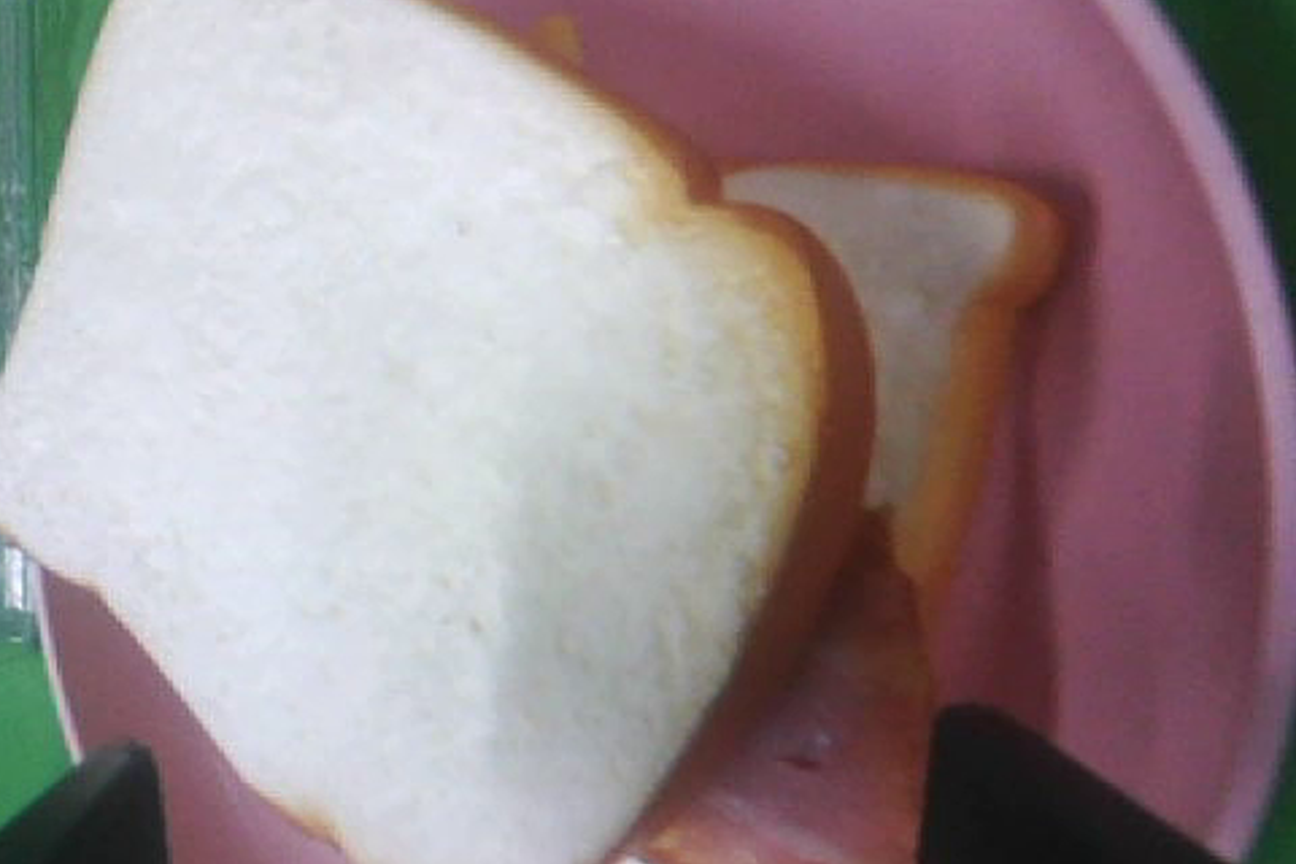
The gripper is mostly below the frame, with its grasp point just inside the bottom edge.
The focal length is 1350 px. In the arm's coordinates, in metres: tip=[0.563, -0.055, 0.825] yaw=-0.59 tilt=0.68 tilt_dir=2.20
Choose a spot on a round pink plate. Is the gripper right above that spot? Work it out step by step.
Round pink plate: pixel (797, 17)
Going straight down, the gripper lands at: (698, 729)
Gap right in the picture ≈ -0.014 m, after correcting for the viewing angle (in raw pixels, the point is right of the landing spot)
Gap up in the picture ≈ 0.083 m
Picture right, in the arm's axes = (cos(yaw), sin(yaw)) = (cos(-0.59), sin(-0.59)) = (0.831, -0.556)
Picture up, in the arm's axes = (-sin(yaw), cos(yaw)) = (0.556, 0.831)
Move = gap right × picture right + gap up × picture up = -0.014 × (0.831, -0.556) + 0.083 × (0.556, 0.831) = (0.035, 0.077) m
Target = tip + move = (0.563, -0.055) + (0.035, 0.077) = (0.598, 0.022) m
Distance to move = √(0.035² + 0.077²) = 0.085 m
Lined up (within 0.02 m)? 0.085 ≥ 0.02, so no
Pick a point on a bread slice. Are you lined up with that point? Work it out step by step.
Bread slice: pixel (449, 436)
Going straight down, the gripper lands at: (698, 729)
Gap right in the picture ≈ -0.035 m
Gap up in the picture ≈ 0.029 m
Picture right, in the arm's axes = (cos(yaw), sin(yaw)) = (cos(-0.59), sin(-0.59)) = (0.831, -0.556)
Picture up, in the arm's axes = (-sin(yaw), cos(yaw)) = (0.556, 0.831)
Move = gap right × picture right + gap up × picture up = -0.035 × (0.831, -0.556) + 0.029 × (0.556, 0.831) = (-0.013, 0.044) m
Target = tip + move = (0.563, -0.055) + (-0.013, 0.044) = (0.550, -0.011) m
Distance to move = √((-0.013)² + 0.044²) = 0.046 m
Lined up (within 0.02 m)? 0.046 ≥ 0.02, so no
